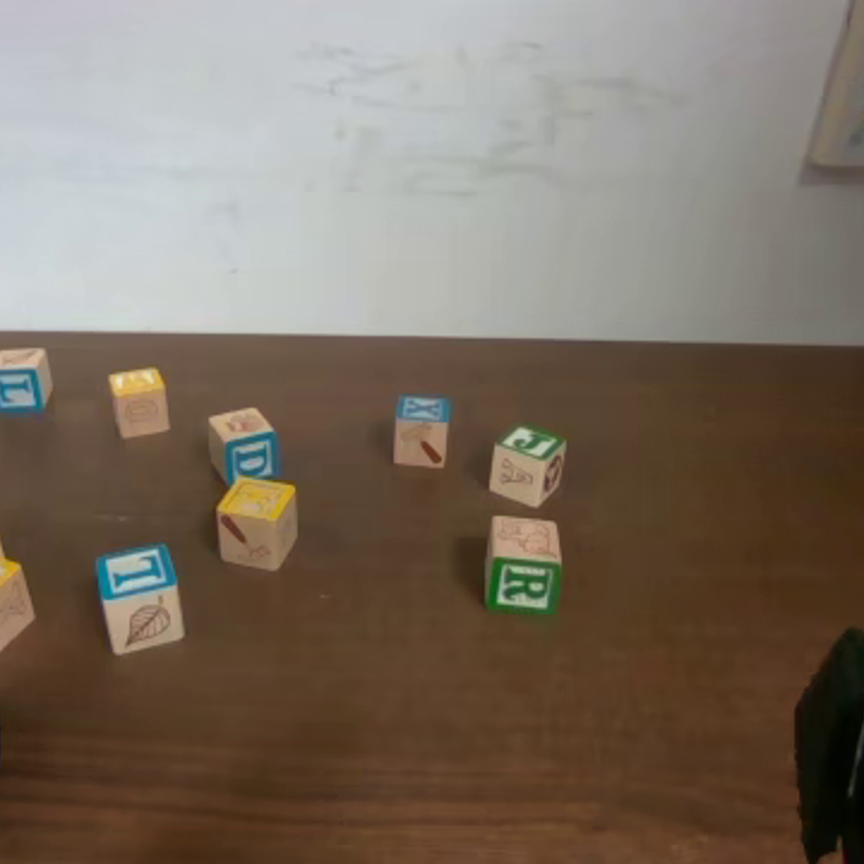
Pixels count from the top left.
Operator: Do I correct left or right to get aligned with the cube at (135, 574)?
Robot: From what I can see, left.
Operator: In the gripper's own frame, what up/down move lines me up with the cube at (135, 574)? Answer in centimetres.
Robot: The gripper should go 11.8 cm down.
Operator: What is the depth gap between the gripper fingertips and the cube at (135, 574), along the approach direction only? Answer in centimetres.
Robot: 19.7 cm.
